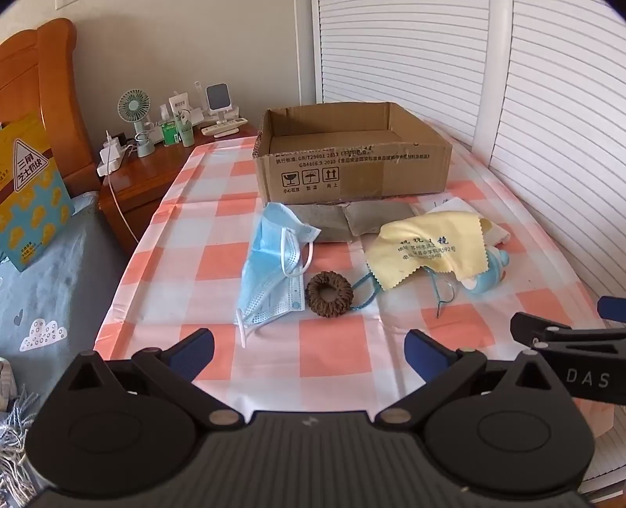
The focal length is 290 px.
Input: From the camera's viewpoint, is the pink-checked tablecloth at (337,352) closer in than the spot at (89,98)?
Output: Yes.
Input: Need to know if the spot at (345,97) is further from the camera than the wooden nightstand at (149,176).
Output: Yes.
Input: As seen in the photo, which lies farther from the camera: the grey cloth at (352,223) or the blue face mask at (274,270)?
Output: The grey cloth lies farther out.
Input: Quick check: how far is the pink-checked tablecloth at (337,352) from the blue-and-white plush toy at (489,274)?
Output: Approximately 15.4 centimeters.
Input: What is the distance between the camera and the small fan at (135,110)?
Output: Estimated at 64.1 centimeters.
